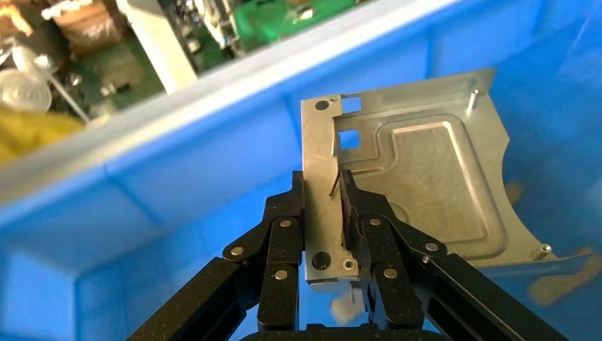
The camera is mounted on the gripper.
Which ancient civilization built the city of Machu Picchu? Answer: The Inca built Machu Picchu.
In this photo, does point <134, 317> lie less than 50 cm from the point the shot was taken from? Reply YES or NO. Answer: YES
The blue tray at <170, 178> — depth? (in centimeters) Answer: 25.1 cm, roughly.
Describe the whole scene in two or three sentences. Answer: A black gripper holds a thin silver metal piece with a stamped panel and round holes over a blue plastic bin. Beyond a pale rim at the upper left, a blurry jumble of parts can be seen, including green boards and something yellow.
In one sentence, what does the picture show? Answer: The picture shows a black gripper pinching a silver sheet-metal part above a blue bin, with mixed electronic-looking scrap nearby.
Looking at this photo, what's the depth of point <299, 89>? (in centimeters) Answer: Roughly 25.2 cm from the viewpoint.
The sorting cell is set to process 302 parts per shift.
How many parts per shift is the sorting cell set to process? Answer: 302 parts per shift
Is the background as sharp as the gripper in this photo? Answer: No, the background is blurry while the gripper is fairly sharp.
